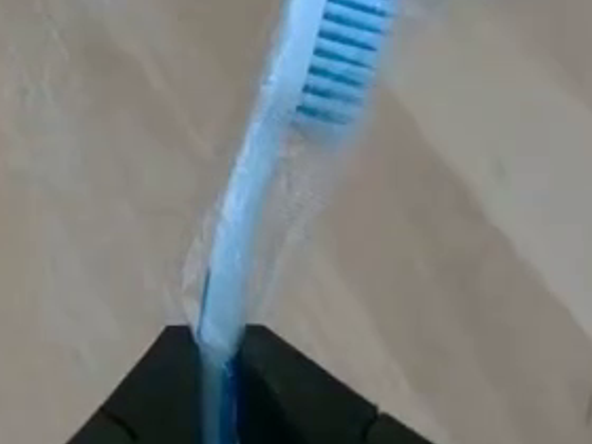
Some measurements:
depth of pixel 199,127 - 0.242 metres
depth of pixel 9,138 - 0.243 metres
depth of pixel 111,438 - 0.065 metres
depth of pixel 214,225 - 0.222 metres
depth of pixel 94,62 - 0.259 metres
depth of pixel 525,182 - 0.227 metres
viewer distance to pixel 500,24 - 0.259 metres
